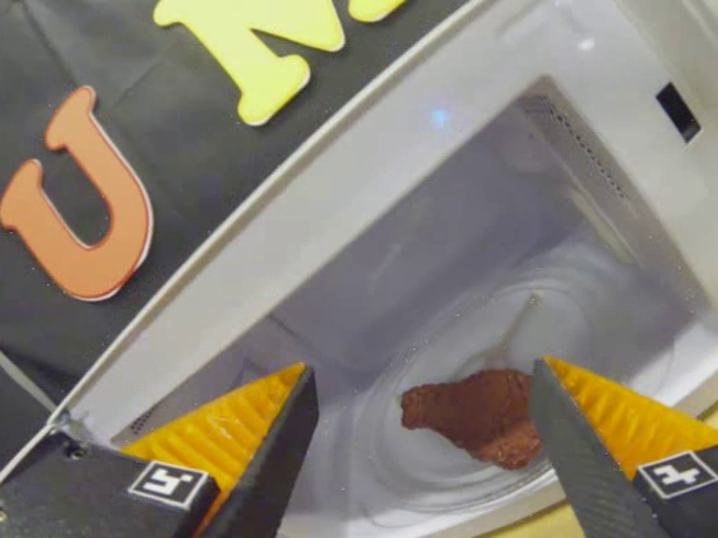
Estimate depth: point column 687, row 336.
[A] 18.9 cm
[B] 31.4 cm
A
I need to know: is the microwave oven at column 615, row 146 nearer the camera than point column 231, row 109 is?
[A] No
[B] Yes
B
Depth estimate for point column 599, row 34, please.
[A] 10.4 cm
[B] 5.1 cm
A
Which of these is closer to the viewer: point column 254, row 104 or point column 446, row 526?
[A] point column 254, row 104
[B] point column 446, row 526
B
